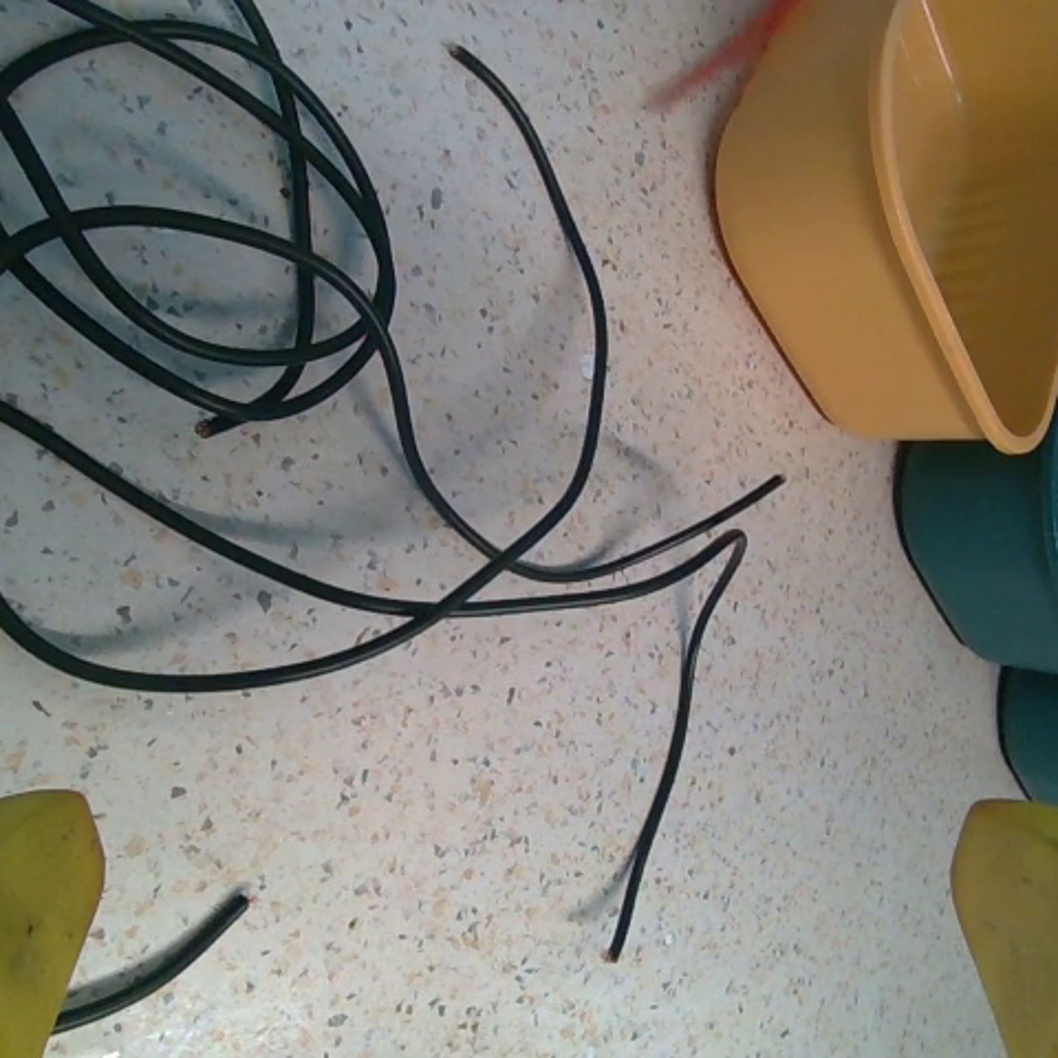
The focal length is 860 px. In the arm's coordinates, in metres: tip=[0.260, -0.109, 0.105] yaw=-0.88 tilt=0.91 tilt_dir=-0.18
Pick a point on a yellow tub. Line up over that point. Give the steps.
Yellow tub: at (915, 144)
Spot straight below the gripper: (172, 731)
Error right in the picture ≈ 0.332 m
Error up in the picture ≈ 0.230 m
Picture right, in the arm's axes = (cos(yaw), sin(yaw)) = (cos(-0.88), sin(-0.88)) = (0.637, -0.771)
Picture up, in the arm's axes = (-sin(yaw), cos(yaw)) = (0.771, 0.637)
Move = error right · picture right + error up · picture up = 0.332 · (0.637, -0.771) + 0.230 · (0.771, 0.637) = (0.389, -0.109) m
New position = tip + move = (0.260, -0.109) + (0.389, -0.109) = (0.649, -0.218) m
Length of the move = √(0.389² + (-0.109)²) = 0.404 m
Already lined up (within 0.02 m)? 0.404 ≥ 0.02, so no
